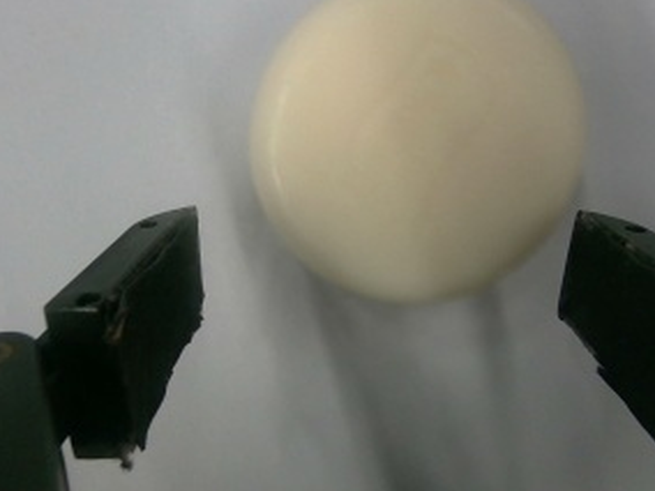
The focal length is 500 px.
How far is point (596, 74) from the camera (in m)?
0.128
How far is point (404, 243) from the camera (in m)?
0.094
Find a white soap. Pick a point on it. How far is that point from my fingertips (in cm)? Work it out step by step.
Where the fingertips would meet: pixel (370, 245), depth ≈ 11.2 cm
White soap: pixel (418, 127), depth ≈ 9.1 cm
Ahead = object depth - fingertip depth = 9.1 - 11.2 = -2.1 cm
Right of the fingertips ≈ 0.7 cm
Down from the fingertips ≈ -2.3 cm
Distance = √(ahead² + right² + down²) = √((-2.1)² + 0.7² + (-2.3)²) = 3.2 cm
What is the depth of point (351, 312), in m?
0.135
